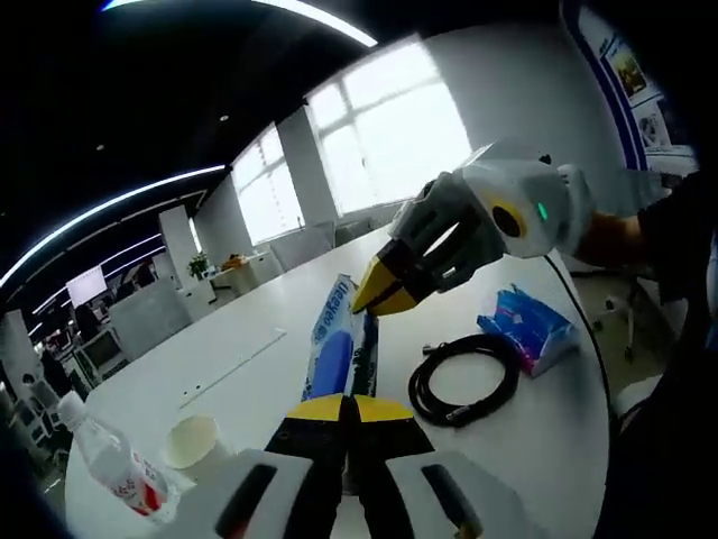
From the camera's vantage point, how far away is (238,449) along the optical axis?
21.5 cm

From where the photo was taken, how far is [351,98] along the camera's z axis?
2.147 meters

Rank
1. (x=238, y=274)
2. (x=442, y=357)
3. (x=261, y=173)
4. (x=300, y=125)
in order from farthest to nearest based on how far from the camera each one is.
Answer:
1. (x=261, y=173)
2. (x=238, y=274)
3. (x=300, y=125)
4. (x=442, y=357)

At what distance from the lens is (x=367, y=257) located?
3.208 ft

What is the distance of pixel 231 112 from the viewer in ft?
7.982

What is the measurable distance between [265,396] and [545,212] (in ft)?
1.262

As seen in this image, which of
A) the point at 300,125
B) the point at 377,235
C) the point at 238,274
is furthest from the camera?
the point at 238,274

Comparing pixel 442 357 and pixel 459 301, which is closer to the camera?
pixel 442 357

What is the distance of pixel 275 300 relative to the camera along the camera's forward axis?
78.0 centimetres

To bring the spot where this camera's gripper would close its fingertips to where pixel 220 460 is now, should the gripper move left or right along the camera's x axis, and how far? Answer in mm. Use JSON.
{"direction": "left", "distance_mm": 114}

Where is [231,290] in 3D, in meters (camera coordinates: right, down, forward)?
(-1.958, 0.093, 3.374)

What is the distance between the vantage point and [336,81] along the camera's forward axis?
2121 mm

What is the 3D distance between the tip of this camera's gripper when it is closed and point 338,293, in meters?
0.100

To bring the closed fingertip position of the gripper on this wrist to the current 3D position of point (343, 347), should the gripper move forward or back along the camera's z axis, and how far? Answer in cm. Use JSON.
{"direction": "forward", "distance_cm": 4.2}

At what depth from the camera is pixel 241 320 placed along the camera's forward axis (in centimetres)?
68.0

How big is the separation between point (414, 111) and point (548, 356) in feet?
8.162

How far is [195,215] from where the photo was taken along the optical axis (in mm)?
5565

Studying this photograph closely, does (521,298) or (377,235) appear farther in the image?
(377,235)

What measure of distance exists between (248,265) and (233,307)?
2496 millimetres

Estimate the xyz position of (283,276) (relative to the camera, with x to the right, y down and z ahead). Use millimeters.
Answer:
(-356, -36, 1121)

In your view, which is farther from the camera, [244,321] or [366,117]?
[366,117]

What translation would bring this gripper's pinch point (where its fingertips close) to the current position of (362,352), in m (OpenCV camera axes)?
(0.007, -0.004, 0.033)

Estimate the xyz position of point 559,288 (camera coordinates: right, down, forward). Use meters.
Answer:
(0.379, 0.007, 0.324)

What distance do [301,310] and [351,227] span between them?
1.903 m

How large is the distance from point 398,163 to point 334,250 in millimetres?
1467

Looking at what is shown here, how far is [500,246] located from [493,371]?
0.522ft

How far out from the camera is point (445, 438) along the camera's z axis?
0.179 metres
